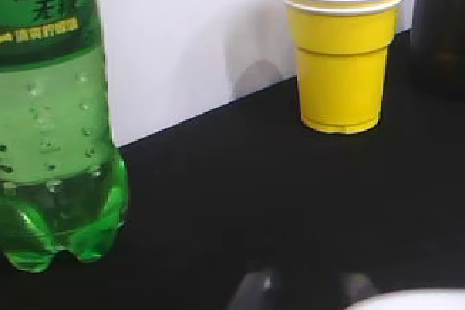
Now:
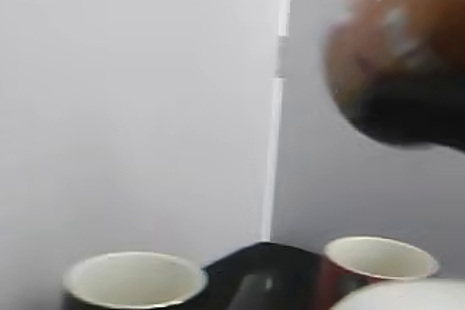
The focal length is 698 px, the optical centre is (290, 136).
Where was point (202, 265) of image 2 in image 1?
out of view
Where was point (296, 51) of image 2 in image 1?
out of view
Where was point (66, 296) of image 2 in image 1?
out of view
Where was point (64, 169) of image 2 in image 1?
out of view
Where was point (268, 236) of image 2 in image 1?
out of view
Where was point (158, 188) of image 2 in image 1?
out of view
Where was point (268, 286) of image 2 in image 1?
on the gripper
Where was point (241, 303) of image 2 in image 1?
on the gripper
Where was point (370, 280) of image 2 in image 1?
out of view
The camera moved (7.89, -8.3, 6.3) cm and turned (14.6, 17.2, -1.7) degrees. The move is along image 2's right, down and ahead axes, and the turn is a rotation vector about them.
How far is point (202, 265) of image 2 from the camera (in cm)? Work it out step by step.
Match in image 1: out of view, so can't triangulate
Depth: about 67.0 cm
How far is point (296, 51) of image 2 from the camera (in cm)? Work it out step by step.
Match in image 1: out of view, so can't triangulate
Depth: about 73.8 cm
